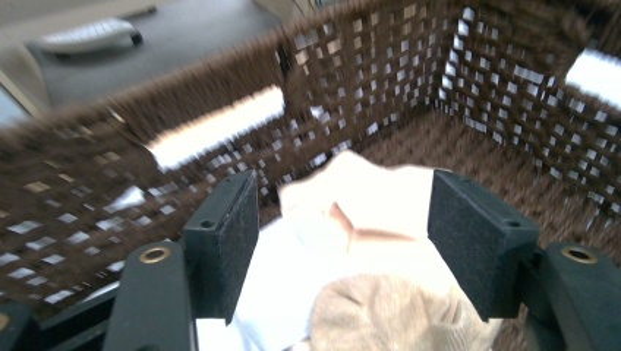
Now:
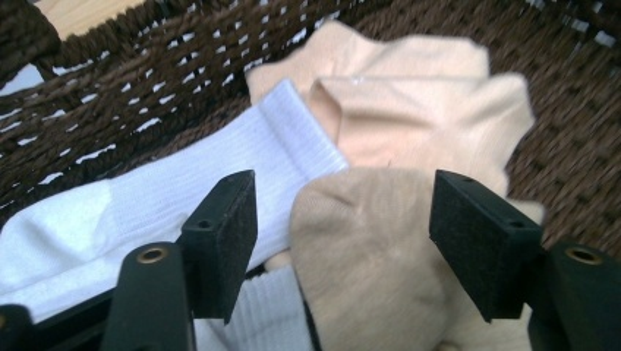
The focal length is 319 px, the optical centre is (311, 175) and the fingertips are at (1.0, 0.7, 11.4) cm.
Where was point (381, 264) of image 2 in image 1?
out of view
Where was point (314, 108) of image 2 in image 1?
[330, 223]
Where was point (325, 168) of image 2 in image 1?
[339, 274]
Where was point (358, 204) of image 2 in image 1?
[364, 303]
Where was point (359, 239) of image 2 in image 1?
[365, 333]
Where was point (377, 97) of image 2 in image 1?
[381, 215]
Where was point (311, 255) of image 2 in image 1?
[326, 344]
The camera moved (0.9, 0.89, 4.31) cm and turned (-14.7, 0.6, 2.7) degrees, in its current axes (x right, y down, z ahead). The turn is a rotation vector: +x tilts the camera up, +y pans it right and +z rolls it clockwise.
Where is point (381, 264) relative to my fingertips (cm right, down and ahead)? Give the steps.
Match in image 1: out of view, so can't triangulate
Estimated depth ≈ 11.3 cm
Right of the camera = (x - centre x) * depth / focal length = (381 - 311) * 11.3 / 319 = 2.5 cm
Down from the camera = (y - centre y) * depth / focal length = (264 - 175) * 11.3 / 319 = 3.2 cm
From the fingertips = (right, down, depth) - fingertips = (2.5, 3.2, 11.3) - (1.0, 0.7, 11.4) = (1.5, 2.5, -0.1) cm
Between the fingers? no
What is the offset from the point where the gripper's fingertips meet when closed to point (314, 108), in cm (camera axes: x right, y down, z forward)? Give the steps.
Match in image 1: (330, 223)
Lens distortion: small
Without the rotation = (330, 223) rotated by (14.7, -0.6, -2.7) degrees = (327, 140)
Shift in y = 140 - 108 = 32 px
Pixels from centre = 140 - 175 = -35 px
Depth = (focal length * move down - pixels from centre * move ahead) / shift = (319 * 0.89 - (-35) * 4.31) / 32 = (283.91 - (-150.85)) / 32 = 434.76 / 32 = 13.6 cm
Right of the camera = (x - centre x) * depth / focal length = (314 - 311) * 13.6 / 319 = 0.1 cm
Down from the camera = (y - centre y) * depth / focal length = (108 - 175) * 13.6 / 319 = -2.9 cm
From the fingertips = (right, down, depth) - fingertips = (0.1, -2.9, 13.6) - (1.0, 0.7, 11.4) = (-0.9, -3.6, 2.2) cm
Between the fingers? no
